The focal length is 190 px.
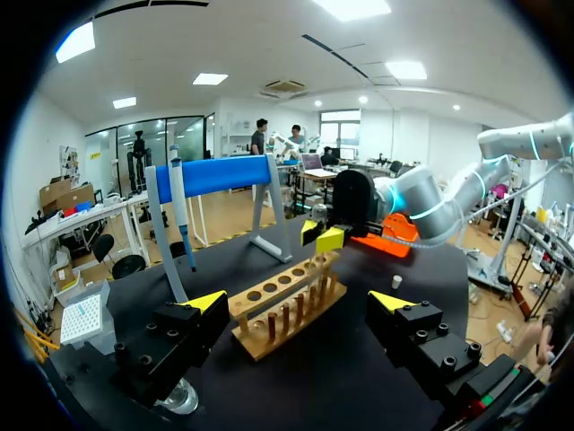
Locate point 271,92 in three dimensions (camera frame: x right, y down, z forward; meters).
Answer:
(-0.634, -3.316, 3.935)

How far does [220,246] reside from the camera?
21.79 inches

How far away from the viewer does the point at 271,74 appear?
285.0cm

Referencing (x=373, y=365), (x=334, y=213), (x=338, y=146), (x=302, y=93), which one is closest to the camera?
(x=373, y=365)

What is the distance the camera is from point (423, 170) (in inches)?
13.36

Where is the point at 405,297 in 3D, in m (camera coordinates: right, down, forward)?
(0.249, 0.166, 0.361)

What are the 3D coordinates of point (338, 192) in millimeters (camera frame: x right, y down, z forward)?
(72, -55, 318)

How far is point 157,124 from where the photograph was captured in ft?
12.456

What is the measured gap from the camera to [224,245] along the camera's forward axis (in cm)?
56.3

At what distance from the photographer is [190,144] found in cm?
479.5

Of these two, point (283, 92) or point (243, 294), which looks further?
point (283, 92)

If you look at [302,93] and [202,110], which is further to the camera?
[202,110]

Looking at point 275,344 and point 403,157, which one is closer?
point 275,344

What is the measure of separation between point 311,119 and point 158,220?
21.961ft

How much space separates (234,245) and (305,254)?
0.219 m

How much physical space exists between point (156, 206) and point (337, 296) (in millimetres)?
383

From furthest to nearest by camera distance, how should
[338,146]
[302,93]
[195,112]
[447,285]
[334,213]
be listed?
1. [338,146]
2. [195,112]
3. [302,93]
4. [447,285]
5. [334,213]

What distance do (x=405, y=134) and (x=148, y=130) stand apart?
7.121m

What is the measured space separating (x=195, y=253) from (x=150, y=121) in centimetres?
579.1

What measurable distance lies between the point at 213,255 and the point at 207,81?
3.916 m

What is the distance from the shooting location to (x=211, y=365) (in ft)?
0.690

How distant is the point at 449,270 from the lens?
17.15 inches

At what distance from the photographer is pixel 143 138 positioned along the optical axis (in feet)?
12.061
